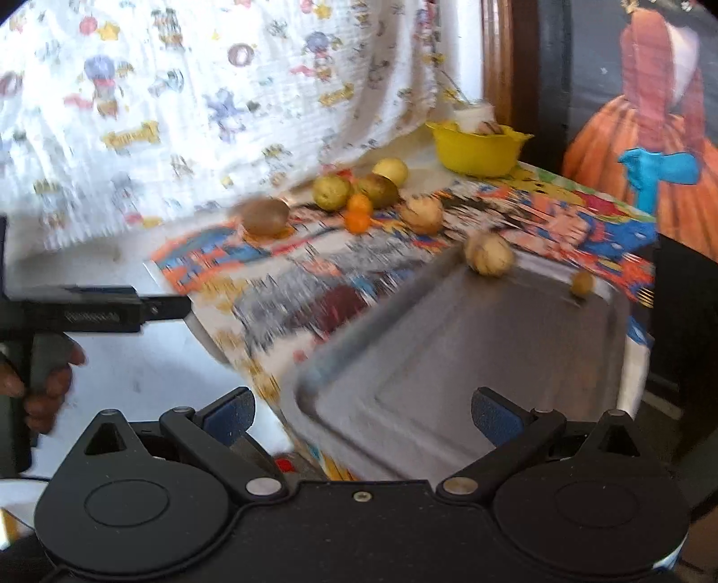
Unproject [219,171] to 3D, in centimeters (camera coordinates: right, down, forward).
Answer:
(-18.3, -17.8, 37.8)

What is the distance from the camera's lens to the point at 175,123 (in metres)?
0.310

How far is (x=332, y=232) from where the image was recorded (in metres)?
0.416

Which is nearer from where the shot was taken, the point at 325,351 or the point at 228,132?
the point at 325,351

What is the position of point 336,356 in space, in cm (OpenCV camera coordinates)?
(-1.8, 3.3, 23.6)

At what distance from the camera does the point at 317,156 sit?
0.478m

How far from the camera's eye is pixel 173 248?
391mm

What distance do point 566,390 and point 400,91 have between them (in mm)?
569

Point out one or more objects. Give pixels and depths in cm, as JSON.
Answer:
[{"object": "yellow bowl", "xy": [477, 150], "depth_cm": 55.1}, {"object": "grey metal tray", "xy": [471, 358], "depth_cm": 23.9}, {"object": "striped tan fruit", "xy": [489, 254], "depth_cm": 31.0}]

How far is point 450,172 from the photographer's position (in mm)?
633

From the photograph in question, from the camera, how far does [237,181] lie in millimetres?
402

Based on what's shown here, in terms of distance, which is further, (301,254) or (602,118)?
(602,118)

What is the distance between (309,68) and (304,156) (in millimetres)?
138

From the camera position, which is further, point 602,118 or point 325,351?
point 602,118

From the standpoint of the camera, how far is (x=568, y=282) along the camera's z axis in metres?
0.307

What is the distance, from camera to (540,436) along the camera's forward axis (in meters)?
0.070

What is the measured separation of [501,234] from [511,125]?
45.9 centimetres

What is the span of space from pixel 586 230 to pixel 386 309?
0.344 metres
